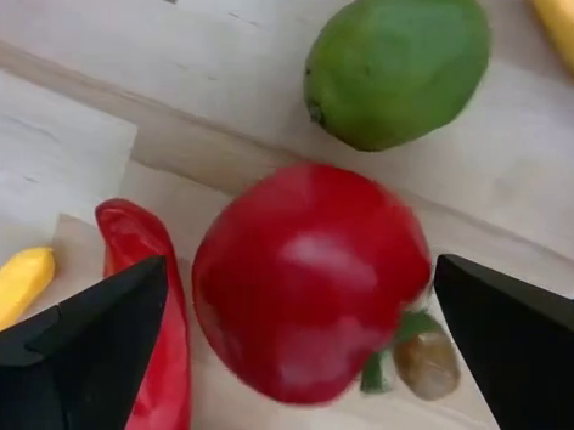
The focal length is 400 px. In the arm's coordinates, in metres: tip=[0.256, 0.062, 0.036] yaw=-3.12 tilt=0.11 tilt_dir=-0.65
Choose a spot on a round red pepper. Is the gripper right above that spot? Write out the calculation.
Round red pepper: pixel (305, 278)
Where the gripper would land: (311, 275)
Gap right in the image ~ -0.002 m
Gap up in the image ~ 0.007 m
Image right, in the arm's axes = (cos(yaw), sin(yaw)) = (cos(-3.12), sin(-3.12)) = (-1.000, -0.022)
Image up, in the arm's axes = (-sin(yaw), cos(yaw)) = (0.022, -1.000)
Move = gap right * image right + gap up * image up = -0.002 * (-1.000, -0.022) + 0.007 * (0.022, -1.000) = (0.002, -0.007) m
New position = tip + move = (0.256, 0.062) + (0.002, -0.007) = (0.258, 0.055) m
Length of the move = sqrt(0.002**2 + (-0.007)**2) = 0.007 m
Lined up (within 0.02 m)? 0.007 < 0.02, so yes
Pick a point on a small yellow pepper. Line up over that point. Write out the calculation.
Small yellow pepper: pixel (3, 295)
Where the gripper would land: (311, 275)
Gap right in the image ~ -0.117 m
Gap up in the image ~ -0.027 m
Image right, in the arm's axes = (cos(yaw), sin(yaw)) = (cos(-3.12), sin(-3.12)) = (-1.000, -0.022)
Image up, in the arm's axes = (-sin(yaw), cos(yaw)) = (0.022, -1.000)
Move = gap right * image right + gap up * image up = -0.117 * (-1.000, -0.022) + (-0.027) * (0.022, -1.000) = (0.116, 0.030) m
New position = tip + move = (0.256, 0.062) + (0.116, 0.030) = (0.372, 0.092) m
Length of the move = sqrt(0.116**2 + 0.030**2) = 0.120 m
Lined up before moving (within 0.02 m)? 0.120 >= 0.02, so no
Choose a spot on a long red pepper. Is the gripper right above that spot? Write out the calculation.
Long red pepper: pixel (173, 345)
Where the gripper would land: (311, 275)
Gap right in the image ~ -0.046 m
Gap up in the image ~ -0.036 m
Image right, in the arm's axes = (cos(yaw), sin(yaw)) = (cos(-3.12), sin(-3.12)) = (-1.000, -0.022)
Image up, in the arm's axes = (-sin(yaw), cos(yaw)) = (0.022, -1.000)
Move = gap right * image right + gap up * image up = -0.046 * (-1.000, -0.022) + (-0.036) * (0.022, -1.000) = (0.045, 0.037) m
New position = tip + move = (0.256, 0.062) + (0.045, 0.037) = (0.301, 0.099) m
Length of the move = sqrt(0.045**2 + 0.037**2) = 0.058 m
Lined up (within 0.02 m)? 0.058 >= 0.02, so no
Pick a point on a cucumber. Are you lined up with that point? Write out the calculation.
Cucumber: pixel (398, 66)
Where the gripper would land: (311, 275)
Gap right in the image ~ 0.021 m
Gap up in the image ~ 0.056 m
Image right, in the arm's axes = (cos(yaw), sin(yaw)) = (cos(-3.12), sin(-3.12)) = (-1.000, -0.022)
Image up, in the arm's axes = (-sin(yaw), cos(yaw)) = (0.022, -1.000)
Move = gap right * image right + gap up * image up = 0.021 * (-1.000, -0.022) + 0.056 * (0.022, -1.000) = (-0.020, -0.056) m
New position = tip + move = (0.256, 0.062) + (-0.020, -0.056) = (0.236, 0.006) m
Length of the move = sqrt((-0.020)**2 + (-0.056)**2) = 0.059 m
Lined up (within 0.02 m)? 0.059 >= 0.02, so no
